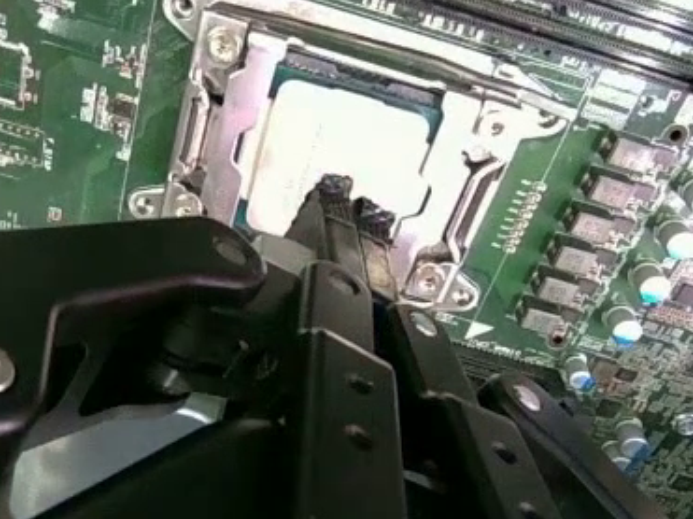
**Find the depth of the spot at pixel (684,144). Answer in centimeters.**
19.4 centimeters.

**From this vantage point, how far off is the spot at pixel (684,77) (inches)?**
7.2 inches.

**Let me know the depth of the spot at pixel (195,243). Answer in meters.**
0.108 meters.

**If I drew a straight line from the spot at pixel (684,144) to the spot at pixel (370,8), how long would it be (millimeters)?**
86 millimeters.

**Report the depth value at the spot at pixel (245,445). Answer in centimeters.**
8.3 centimeters.

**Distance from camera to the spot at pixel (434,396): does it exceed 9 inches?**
No.

